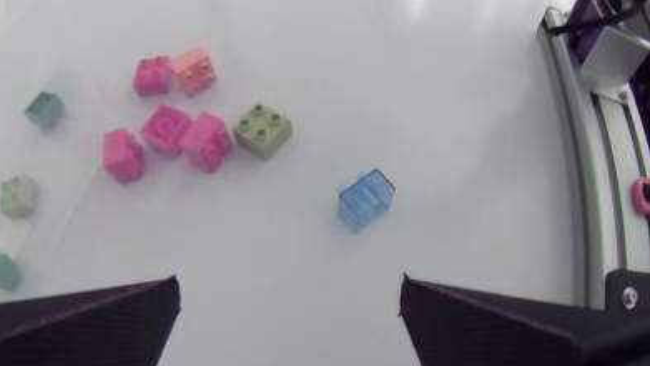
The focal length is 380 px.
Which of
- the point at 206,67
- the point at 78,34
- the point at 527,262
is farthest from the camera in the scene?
the point at 78,34

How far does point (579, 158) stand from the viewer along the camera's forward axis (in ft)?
0.846

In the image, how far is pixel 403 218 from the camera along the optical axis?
0.259m

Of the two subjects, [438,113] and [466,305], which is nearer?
[466,305]

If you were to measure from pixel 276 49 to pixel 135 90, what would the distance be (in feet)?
0.446

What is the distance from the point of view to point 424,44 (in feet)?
1.099

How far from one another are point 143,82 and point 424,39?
0.265 m

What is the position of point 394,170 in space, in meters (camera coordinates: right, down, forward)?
(0.052, -0.009, 0.275)

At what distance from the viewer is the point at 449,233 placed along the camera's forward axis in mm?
253

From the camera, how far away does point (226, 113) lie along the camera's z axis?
0.986ft

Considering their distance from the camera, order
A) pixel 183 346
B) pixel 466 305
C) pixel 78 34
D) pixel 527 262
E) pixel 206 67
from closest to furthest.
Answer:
pixel 466 305
pixel 183 346
pixel 527 262
pixel 206 67
pixel 78 34

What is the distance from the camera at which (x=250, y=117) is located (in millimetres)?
274

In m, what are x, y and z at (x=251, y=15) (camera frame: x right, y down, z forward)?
(-0.072, -0.173, 0.357)

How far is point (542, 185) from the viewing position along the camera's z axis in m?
0.269

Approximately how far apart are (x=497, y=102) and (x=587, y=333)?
0.297 m

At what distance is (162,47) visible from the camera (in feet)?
1.123

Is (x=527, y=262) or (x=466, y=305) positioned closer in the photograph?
(x=466, y=305)

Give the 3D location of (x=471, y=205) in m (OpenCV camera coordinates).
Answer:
(0.108, 0.016, 0.263)

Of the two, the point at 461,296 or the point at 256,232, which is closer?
the point at 461,296

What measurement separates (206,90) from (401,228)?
0.658ft

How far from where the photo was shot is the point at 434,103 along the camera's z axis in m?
0.303

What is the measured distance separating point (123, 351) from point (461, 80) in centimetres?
32.4

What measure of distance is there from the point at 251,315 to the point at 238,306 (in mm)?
11
